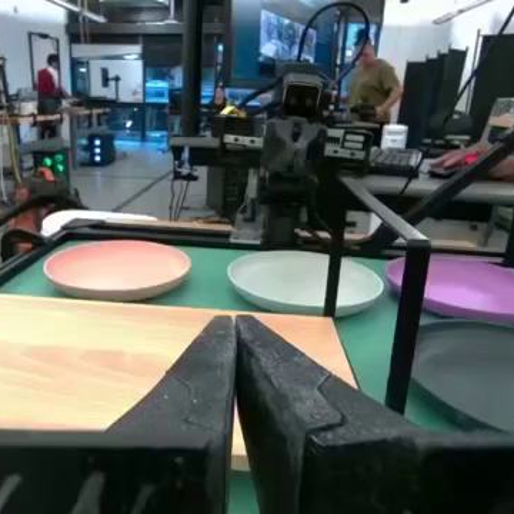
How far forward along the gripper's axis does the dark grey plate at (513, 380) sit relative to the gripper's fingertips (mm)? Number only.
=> 249
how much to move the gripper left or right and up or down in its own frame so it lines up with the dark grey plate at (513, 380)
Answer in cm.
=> right by 27.1, down by 18.2
